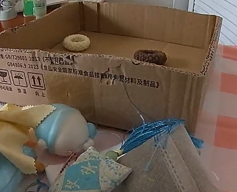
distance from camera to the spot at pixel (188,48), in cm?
Its depth is about 43.5 cm.

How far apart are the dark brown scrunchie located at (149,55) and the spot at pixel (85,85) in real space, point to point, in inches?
Best guess: 4.9 in.

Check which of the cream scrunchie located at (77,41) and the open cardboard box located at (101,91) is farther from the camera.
The cream scrunchie is the farther one.

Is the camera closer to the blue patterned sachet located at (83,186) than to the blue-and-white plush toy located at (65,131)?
yep

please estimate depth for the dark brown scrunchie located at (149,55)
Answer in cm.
I'd say 34.7 cm.

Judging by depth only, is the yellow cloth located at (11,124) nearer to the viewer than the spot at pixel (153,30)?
yep

